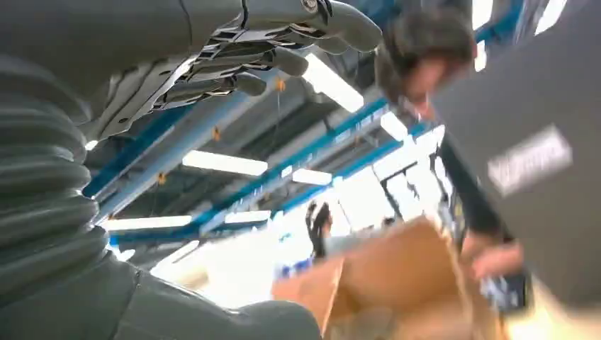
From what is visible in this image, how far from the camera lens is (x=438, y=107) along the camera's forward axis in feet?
0.966

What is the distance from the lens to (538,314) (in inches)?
11.30

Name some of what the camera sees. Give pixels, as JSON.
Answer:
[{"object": "box", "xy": [397, 276]}]

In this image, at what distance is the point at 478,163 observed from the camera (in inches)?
11.56

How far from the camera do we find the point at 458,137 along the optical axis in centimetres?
29.4
